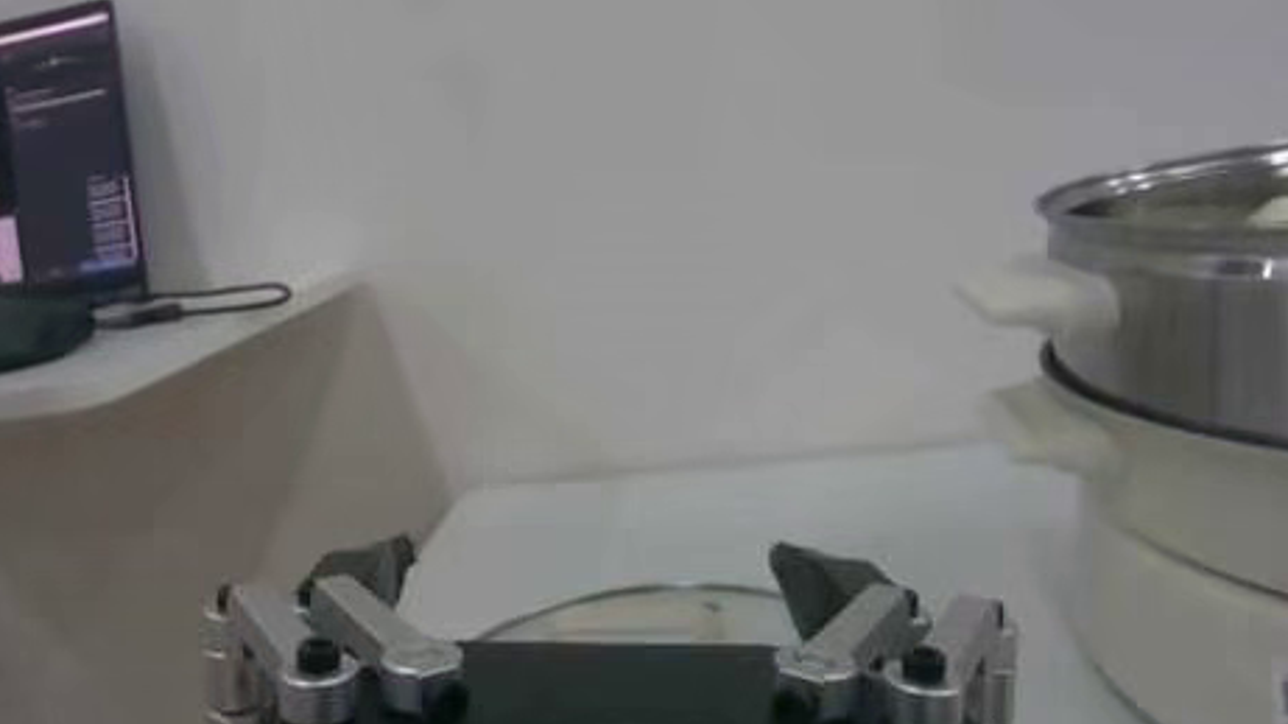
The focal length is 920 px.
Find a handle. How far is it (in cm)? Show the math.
Pixel: (1043, 297)
Endpoints: (969, 279), (1119, 312)
Apparent size = √((1119 − 969)² + (312 − 279)²) = 154 px
Real size ≈ 6.3 cm
Depth = focal length × real size / apparent size = 920 × 6.3 / 154 = 37.6 cm
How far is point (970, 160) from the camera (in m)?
0.677
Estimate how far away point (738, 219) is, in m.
0.720
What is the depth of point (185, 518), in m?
0.893
